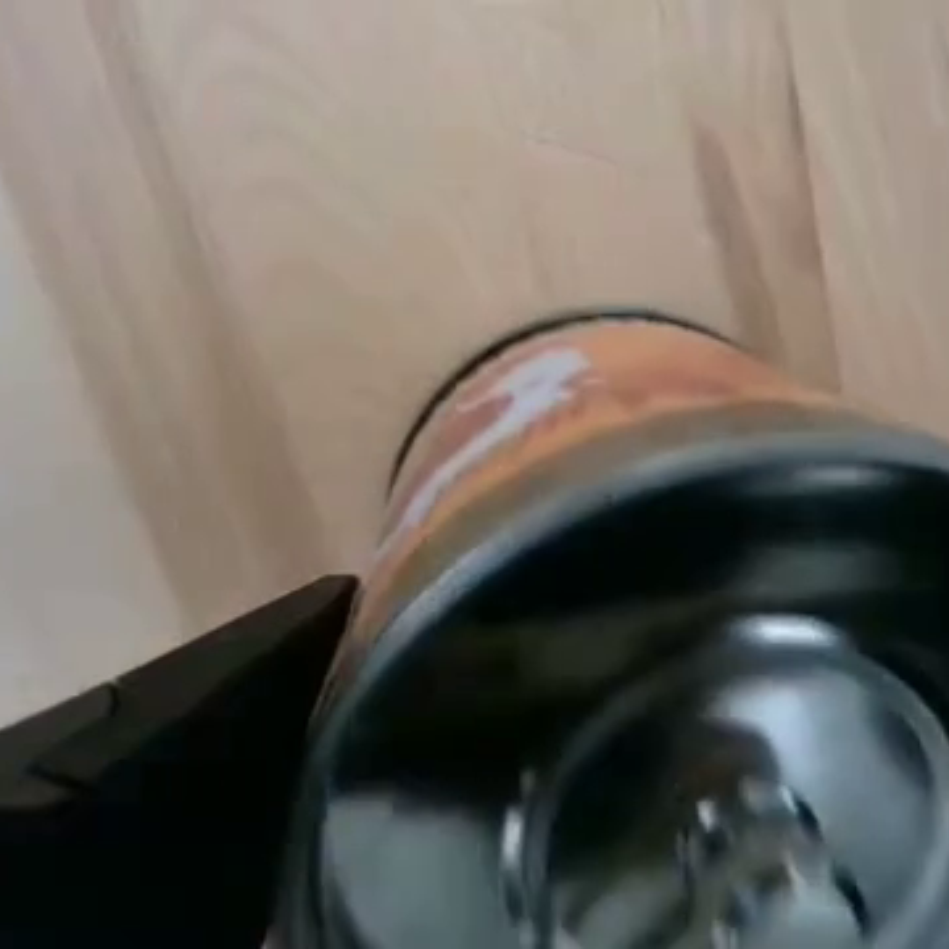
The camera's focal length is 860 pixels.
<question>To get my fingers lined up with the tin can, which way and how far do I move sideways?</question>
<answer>right: 5 millimetres</answer>
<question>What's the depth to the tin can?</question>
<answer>76 millimetres</answer>
